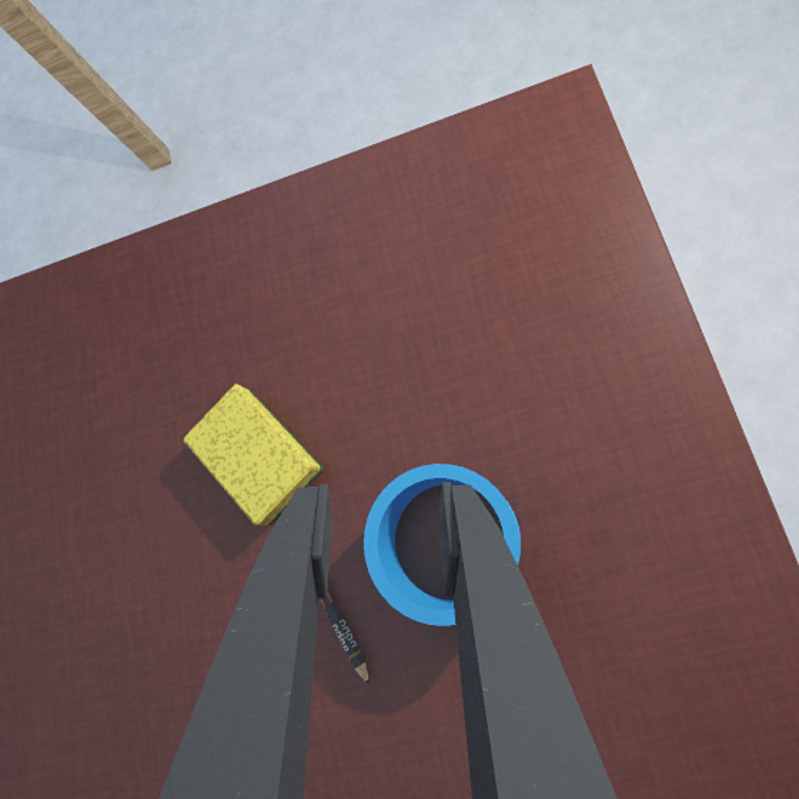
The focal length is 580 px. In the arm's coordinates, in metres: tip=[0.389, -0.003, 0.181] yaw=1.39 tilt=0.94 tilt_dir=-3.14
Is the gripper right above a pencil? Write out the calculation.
Pencil: pixel (344, 635)
Where the gripper would land if lowered straight down: (479, 520)
Offset right in the picture ~ -0.091 m
Offset up in the picture ~ -0.073 m
Picture right, in the arm's axes = (cos(yaw), sin(yaw)) = (cos(1.39), sin(1.39)) = (0.180, 0.984)
Picture up, in the arm's axes = (-sin(yaw), cos(yaw)) = (-0.984, 0.180)
Move = offset right * picture right + offset up * picture up = -0.091 * (0.180, 0.984) + (-0.073) * (-0.984, 0.180) = (0.055, -0.103) m
Goal = tip + move = (0.389, -0.003) + (0.055, -0.103) = (0.444, -0.106) m
Distance to move = sqrt(0.055**2 + (-0.103)**2) = 0.117 m
Lined up (within 0.02 m)? 0.117 >= 0.02, so no
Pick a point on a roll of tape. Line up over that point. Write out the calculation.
Roll of tape: pixel (387, 528)
Where the gripper would land if lowered straight down: (479, 520)
Offset right in the picture ~ -0.057 m
Offset up in the picture ~ -0.004 m
Picture right, in the arm's axes = (cos(yaw), sin(yaw)) = (cos(1.39), sin(1.39)) = (0.180, 0.984)
Picture up, in the arm's axes = (-sin(yaw), cos(yaw)) = (-0.984, 0.180)
Move = offset right * picture right + offset up * picture up = -0.057 * (0.180, 0.984) + (-0.004) * (-0.984, 0.180) = (-0.006, -0.057) m
Goal = tip + move = (0.389, -0.003) + (-0.006, -0.057) = (0.383, -0.060) m
Distance to move = sqrt((-0.006)**2 + (-0.057)**2) = 0.057 m
Lined up to begin with (within 0.02 m)? 0.057 >= 0.02, so no
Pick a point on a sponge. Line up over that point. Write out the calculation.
Sponge: pixel (251, 455)
Where the gripper would land if lowered straight down: (479, 520)
Offset right in the picture ~ -0.155 m
Offset up in the picture ~ 0.047 m
Picture right, in the arm's axes = (cos(yaw), sin(yaw)) = (cos(1.39), sin(1.39)) = (0.180, 0.984)
Picture up, in the arm's axes = (-sin(yaw), cos(yaw)) = (-0.984, 0.180)
Move = offset right * picture right + offset up * picture up = -0.155 * (0.180, 0.984) + 0.047 * (-0.984, 0.180) = (-0.074, -0.144) m
Goal = tip + move = (0.389, -0.003) + (-0.074, -0.144) = (0.315, -0.147) m
Distance to move = sqrt((-0.074)**2 + (-0.144)**2) = 0.162 m
Lined up to begin with (within 0.02 m)? 0.162 >= 0.02, so no
